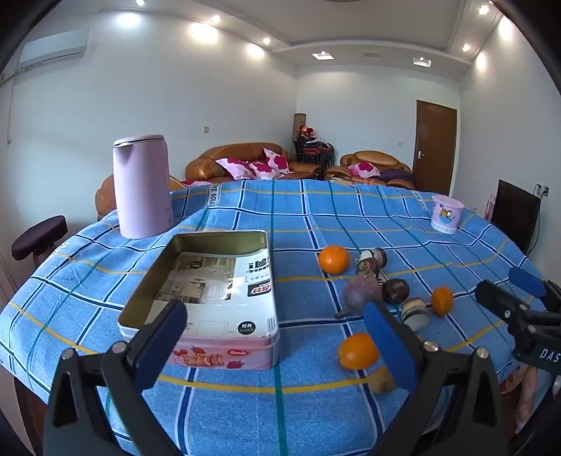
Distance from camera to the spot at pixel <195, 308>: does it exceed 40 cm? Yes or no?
No.
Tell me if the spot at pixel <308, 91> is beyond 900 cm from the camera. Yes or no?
No.
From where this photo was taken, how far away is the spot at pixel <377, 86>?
About 309 cm.
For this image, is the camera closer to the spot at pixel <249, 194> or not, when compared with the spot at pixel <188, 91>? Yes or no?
Yes.
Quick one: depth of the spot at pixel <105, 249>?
About 33 cm.
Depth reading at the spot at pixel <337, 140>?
About 396 cm.
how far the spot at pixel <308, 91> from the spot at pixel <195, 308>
About 496 cm.
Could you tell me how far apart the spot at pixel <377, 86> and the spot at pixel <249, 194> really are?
About 445 cm.
